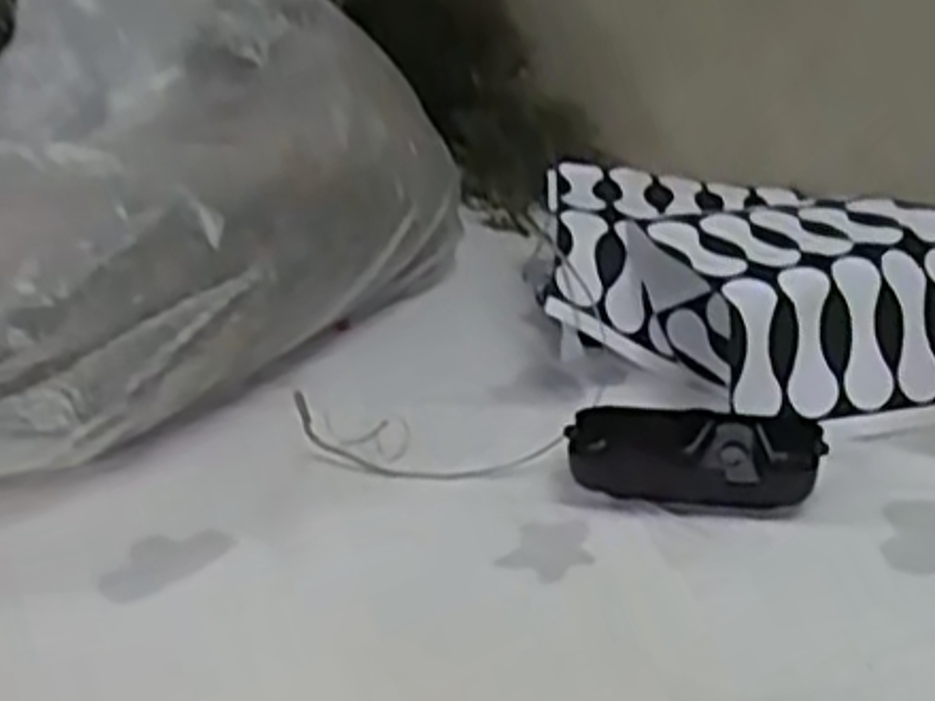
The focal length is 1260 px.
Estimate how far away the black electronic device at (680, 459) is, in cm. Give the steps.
Opposite edges: (566, 450), (819, 467)
True size ~ 11.5 cm
Size in the image = sqrt((819 - 566)**2 + (467 - 450)**2) = 254 px
Depth = focal length * true size / size in the image = 1260 * 11.5 / 254 = 57.0 cm
